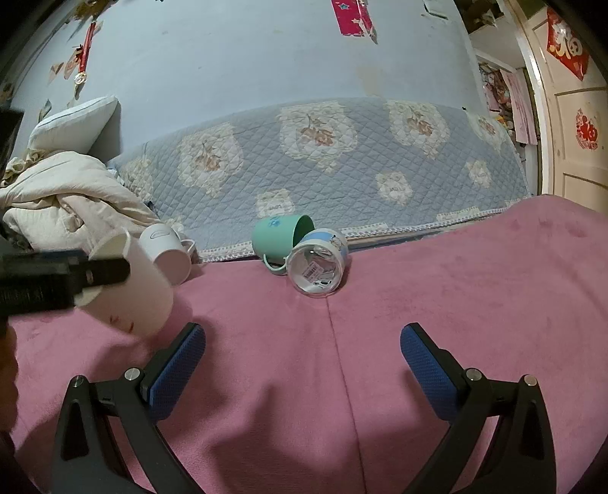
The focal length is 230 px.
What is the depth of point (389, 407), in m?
0.143
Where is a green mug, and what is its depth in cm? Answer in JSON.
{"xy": [275, 235], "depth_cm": 37.6}
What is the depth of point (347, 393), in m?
0.171
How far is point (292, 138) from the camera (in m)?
0.530
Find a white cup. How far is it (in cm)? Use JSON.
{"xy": [170, 252], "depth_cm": 32.1}
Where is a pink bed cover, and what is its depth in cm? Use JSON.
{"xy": [303, 395], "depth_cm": 16.7}
